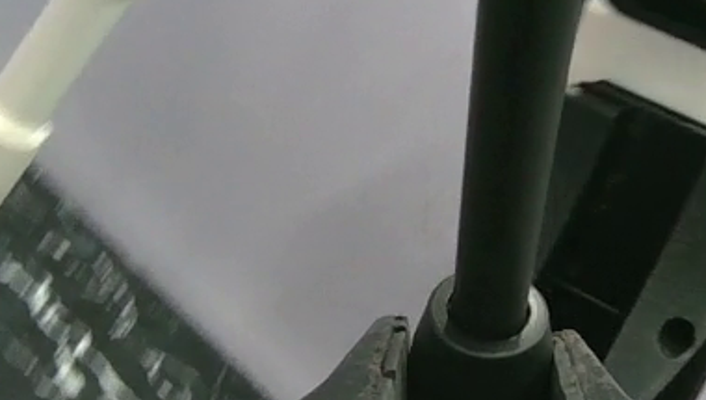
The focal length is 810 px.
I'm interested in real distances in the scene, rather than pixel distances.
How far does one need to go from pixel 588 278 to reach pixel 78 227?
1.818 ft

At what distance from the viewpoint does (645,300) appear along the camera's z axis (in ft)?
0.561

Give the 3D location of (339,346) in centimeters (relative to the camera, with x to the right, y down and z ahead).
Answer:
(-0.9, 11.9, 65.7)

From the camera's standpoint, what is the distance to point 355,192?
2.087ft

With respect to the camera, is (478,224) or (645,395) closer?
(478,224)

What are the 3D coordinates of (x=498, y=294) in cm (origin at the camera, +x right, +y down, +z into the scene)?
(2.1, 1.3, 11.1)

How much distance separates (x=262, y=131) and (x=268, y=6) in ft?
0.313

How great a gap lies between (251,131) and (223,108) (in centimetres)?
2.9

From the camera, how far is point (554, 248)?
18.6 centimetres

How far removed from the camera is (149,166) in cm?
70.8

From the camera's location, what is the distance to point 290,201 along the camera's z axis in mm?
660

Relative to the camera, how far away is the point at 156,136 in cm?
70.2

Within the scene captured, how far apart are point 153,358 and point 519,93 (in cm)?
55.8

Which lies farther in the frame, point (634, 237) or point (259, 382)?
point (259, 382)

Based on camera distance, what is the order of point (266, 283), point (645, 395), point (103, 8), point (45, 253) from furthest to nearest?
point (266, 283) → point (45, 253) → point (103, 8) → point (645, 395)

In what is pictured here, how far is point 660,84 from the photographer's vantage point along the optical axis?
0.193 meters

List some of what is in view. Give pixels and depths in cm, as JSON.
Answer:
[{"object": "black stand pole", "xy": [521, 75], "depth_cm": 9.0}]

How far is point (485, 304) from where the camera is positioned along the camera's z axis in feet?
0.370
